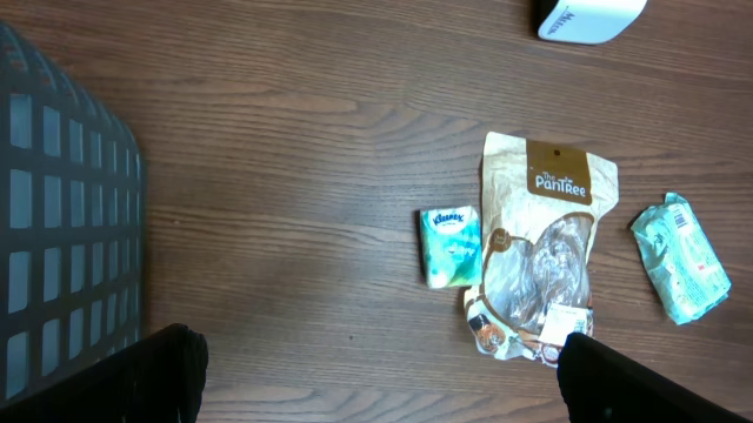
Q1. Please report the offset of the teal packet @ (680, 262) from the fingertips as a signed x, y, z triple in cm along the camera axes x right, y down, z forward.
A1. (31.7, 1.9, 30.2)

